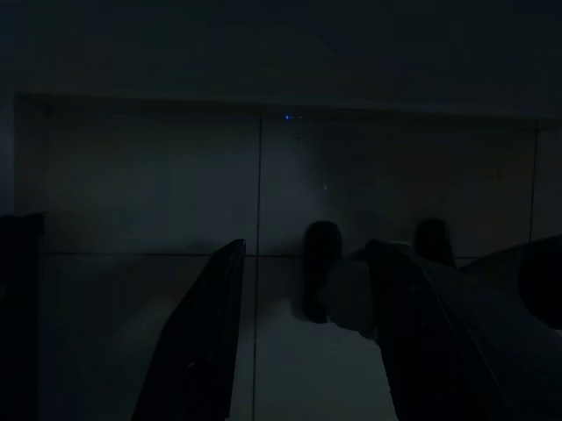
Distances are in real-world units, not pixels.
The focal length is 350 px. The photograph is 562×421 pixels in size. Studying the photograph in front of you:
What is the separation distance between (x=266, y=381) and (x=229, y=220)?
297mm

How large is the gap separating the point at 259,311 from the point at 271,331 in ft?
0.137

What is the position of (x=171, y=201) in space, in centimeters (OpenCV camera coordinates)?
(-18.8, -2.1, 61.2)

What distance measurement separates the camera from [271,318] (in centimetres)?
63.2

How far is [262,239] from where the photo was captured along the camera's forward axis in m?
0.630

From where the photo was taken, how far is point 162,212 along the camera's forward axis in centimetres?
61.2

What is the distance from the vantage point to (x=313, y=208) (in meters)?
0.637

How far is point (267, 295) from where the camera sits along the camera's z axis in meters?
0.631

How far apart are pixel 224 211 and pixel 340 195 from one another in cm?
21.0

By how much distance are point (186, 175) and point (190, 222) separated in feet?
0.266

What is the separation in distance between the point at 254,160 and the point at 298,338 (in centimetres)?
33.0

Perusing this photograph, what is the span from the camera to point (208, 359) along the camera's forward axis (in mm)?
66

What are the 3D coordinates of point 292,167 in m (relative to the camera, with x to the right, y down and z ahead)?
(0.022, -0.083, 0.632)

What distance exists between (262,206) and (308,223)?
0.287 feet

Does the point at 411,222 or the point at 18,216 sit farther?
the point at 411,222

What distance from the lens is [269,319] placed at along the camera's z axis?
0.632 meters

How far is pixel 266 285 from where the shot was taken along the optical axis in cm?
63.1

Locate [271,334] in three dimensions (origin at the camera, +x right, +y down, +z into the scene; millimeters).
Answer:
(-15, 218, 633)

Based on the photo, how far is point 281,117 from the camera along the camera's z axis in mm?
625
